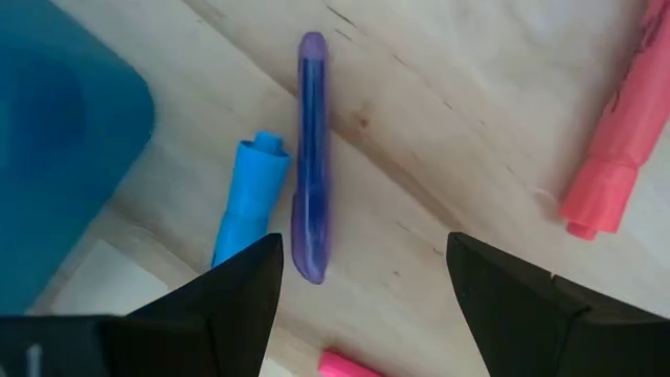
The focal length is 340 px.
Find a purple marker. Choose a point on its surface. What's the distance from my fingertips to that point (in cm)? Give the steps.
Where the fingertips would meet: pixel (369, 250), depth ≈ 11.0 cm
Purple marker: pixel (310, 219), depth ≈ 12.5 cm
Forward = object depth - fingertip depth = 12.5 - 11.0 = 1.5 cm
Right of the fingertips ≈ -2.0 cm
Down from the fingertips ≈ -0.9 cm
Distance = sqrt(forward^2 + right^2 + down^2) = sqrt(1.5^2 + (-2.0)^2 + (-0.9)^2) = 2.7 cm
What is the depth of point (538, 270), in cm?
7.8
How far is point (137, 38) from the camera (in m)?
0.12
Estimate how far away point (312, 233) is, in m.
0.13
